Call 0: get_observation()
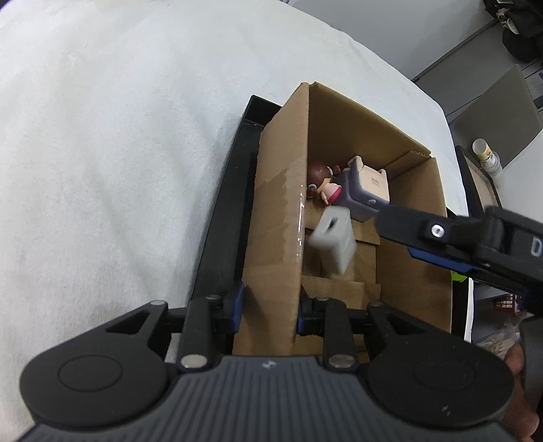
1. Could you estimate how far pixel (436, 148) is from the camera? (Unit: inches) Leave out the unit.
16.7
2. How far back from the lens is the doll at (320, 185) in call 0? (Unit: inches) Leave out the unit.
8.5
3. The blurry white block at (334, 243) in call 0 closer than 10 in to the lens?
Yes.
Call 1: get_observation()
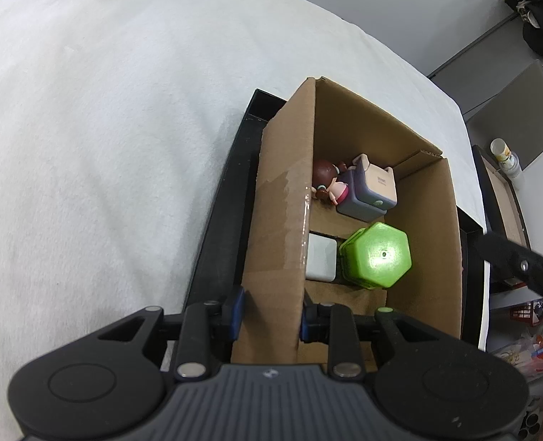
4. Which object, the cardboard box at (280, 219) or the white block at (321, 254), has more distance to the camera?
white block
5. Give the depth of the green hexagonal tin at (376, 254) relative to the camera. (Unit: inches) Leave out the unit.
7.7
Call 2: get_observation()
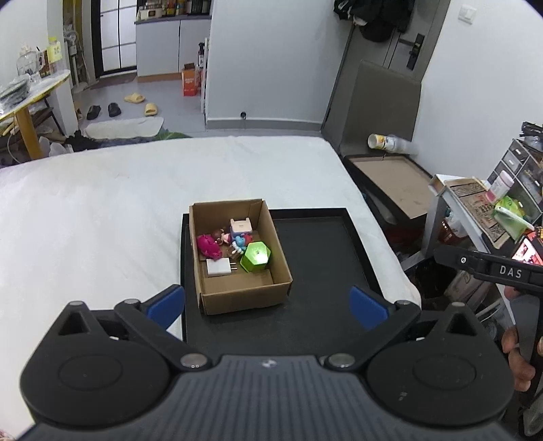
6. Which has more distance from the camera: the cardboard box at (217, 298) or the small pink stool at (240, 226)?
small pink stool
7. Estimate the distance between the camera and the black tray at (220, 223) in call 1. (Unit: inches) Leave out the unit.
7.9
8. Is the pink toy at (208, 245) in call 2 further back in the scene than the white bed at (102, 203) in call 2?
No.
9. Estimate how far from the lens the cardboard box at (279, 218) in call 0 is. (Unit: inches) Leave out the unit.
5.3
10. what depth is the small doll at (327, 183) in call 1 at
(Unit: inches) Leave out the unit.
8.4
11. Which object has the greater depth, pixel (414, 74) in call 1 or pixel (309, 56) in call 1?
pixel (414, 74) in call 1
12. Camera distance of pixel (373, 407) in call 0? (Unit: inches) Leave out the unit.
1.7
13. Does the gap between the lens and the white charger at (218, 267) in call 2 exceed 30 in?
No.
